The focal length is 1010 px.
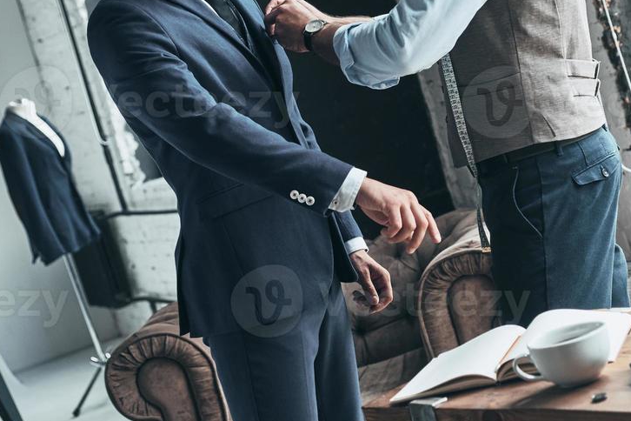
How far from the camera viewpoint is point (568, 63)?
5.62 feet

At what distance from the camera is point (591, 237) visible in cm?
172

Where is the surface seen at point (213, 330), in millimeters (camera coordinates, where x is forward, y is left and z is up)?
(1677, 167, -196)

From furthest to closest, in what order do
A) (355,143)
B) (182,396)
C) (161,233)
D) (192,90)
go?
(161,233) → (355,143) → (182,396) → (192,90)

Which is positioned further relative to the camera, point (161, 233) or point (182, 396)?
point (161, 233)

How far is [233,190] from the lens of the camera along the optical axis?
5.41 ft

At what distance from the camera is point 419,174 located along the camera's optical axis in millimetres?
3603

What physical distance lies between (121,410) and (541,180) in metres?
1.45

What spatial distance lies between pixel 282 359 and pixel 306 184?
11.4 inches

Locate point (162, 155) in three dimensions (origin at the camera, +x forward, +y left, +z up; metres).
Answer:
(1.72, 0.26, 0.09)

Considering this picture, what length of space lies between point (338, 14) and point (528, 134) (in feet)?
6.28

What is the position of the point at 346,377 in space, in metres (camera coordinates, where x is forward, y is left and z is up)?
(1.78, -0.05, -0.29)

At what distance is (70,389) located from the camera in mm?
5846

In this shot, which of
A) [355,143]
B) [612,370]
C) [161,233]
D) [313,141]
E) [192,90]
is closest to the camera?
[612,370]

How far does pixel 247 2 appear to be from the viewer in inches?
73.0

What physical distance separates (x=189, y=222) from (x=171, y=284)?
4250 millimetres

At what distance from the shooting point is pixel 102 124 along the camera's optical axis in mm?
6169

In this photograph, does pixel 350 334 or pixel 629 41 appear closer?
pixel 350 334

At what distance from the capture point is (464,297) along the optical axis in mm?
2566

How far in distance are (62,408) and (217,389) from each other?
123 inches

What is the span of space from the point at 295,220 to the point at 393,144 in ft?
6.27

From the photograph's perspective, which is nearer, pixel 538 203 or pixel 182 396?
pixel 538 203

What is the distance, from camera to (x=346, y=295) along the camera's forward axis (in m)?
2.94
